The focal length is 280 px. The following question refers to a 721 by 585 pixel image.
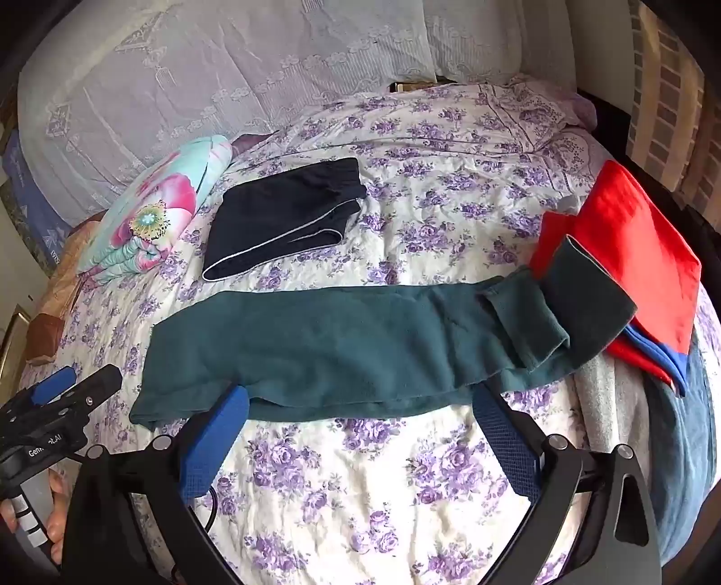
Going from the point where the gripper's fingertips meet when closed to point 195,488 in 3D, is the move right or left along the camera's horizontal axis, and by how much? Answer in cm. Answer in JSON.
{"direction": "left", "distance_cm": 5.1}

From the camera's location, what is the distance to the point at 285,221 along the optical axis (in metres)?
0.399

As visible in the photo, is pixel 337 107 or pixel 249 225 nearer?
pixel 249 225

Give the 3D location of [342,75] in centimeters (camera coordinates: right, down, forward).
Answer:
(-4.6, -54.9, 48.7)

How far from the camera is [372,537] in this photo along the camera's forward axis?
0.570 feet

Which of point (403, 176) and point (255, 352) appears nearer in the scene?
point (255, 352)

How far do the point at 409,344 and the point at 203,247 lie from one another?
42.6cm

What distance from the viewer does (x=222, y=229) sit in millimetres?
418

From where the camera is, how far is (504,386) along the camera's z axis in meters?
0.224

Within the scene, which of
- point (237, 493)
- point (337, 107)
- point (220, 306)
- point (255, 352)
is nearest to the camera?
point (237, 493)

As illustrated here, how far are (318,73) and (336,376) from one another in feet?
2.214

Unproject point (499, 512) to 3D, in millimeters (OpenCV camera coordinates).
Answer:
(117, 175, 167)

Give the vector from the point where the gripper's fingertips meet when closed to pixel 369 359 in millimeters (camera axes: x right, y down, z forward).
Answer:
(6, 15, 139)

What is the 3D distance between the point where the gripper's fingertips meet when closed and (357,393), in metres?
0.130

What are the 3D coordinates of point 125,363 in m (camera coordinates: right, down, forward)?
(-0.381, 0.092, 0.320)

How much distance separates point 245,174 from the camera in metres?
0.598

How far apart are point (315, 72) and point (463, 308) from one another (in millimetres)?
644

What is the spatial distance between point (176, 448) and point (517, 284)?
304 mm

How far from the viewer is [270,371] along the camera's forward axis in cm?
27.8

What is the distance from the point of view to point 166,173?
19.43 inches

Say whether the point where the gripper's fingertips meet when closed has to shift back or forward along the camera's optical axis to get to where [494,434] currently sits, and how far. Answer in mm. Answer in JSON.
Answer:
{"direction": "back", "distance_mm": 43}

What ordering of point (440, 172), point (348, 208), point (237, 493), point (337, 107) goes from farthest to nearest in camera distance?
point (337, 107)
point (440, 172)
point (348, 208)
point (237, 493)

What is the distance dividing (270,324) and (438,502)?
0.259 metres

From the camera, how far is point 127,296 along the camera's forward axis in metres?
0.429

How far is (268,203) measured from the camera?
1.424 feet

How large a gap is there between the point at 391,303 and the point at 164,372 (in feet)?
1.010
